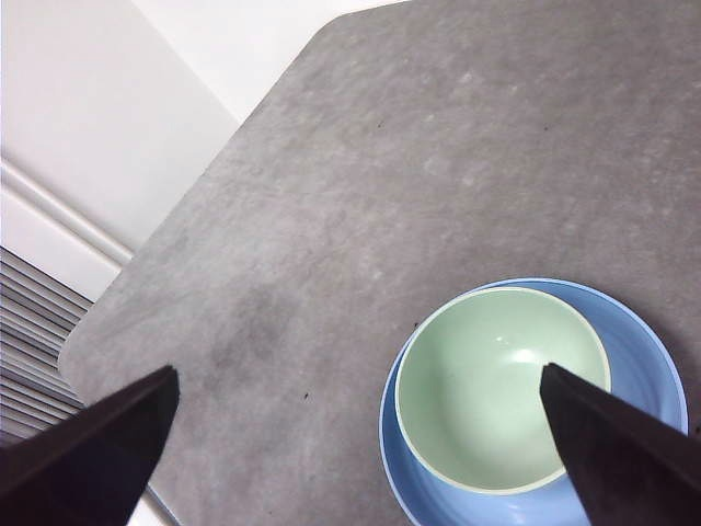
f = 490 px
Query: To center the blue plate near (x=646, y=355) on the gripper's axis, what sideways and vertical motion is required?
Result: Right: 18.2 centimetres, down: 9.8 centimetres.
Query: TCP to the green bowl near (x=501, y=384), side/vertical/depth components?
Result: Right: 10.3 centimetres, down: 14.3 centimetres, forward: 20.1 centimetres.
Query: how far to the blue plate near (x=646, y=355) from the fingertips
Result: Roughly 26.7 centimetres.
